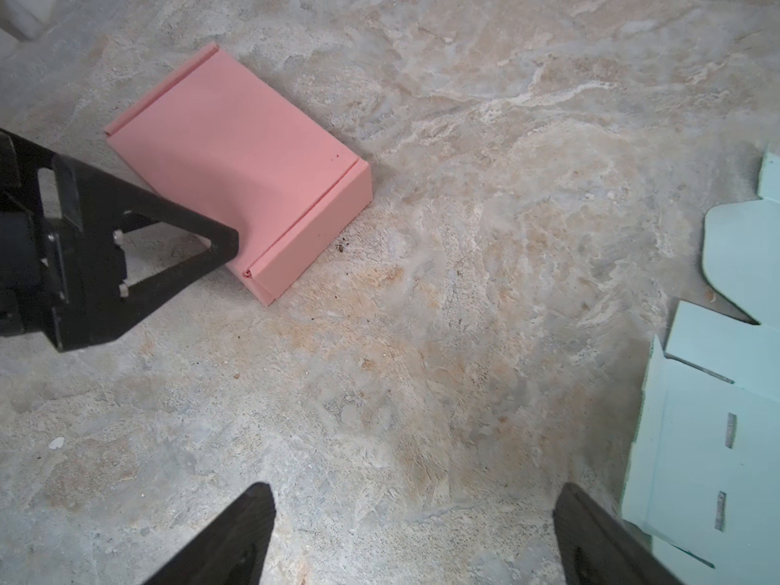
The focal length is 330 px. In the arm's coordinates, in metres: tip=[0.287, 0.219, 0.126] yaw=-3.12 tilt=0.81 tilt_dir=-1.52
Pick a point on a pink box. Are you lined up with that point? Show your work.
Pink box: at (221, 145)
Where the gripper would land if it went straight down: (409, 469)
Gap right in the image ≈ -0.122 m
Gap up in the image ≈ 0.191 m
Image right, in the arm's axes = (cos(yaw), sin(yaw)) = (cos(-3.12), sin(-3.12)) = (-1.000, -0.022)
Image up, in the arm's axes = (-sin(yaw), cos(yaw)) = (0.022, -1.000)
Move = gap right · image right + gap up · image up = -0.122 · (-1.000, -0.022) + 0.191 · (0.022, -1.000) = (0.126, -0.188) m
New position = tip + move = (0.287, 0.219) + (0.126, -0.188) = (0.413, 0.031) m
Distance to move = √(0.126² + (-0.188)²) = 0.226 m
Lined up (within 0.02 m)? 0.226 ≥ 0.02, so no
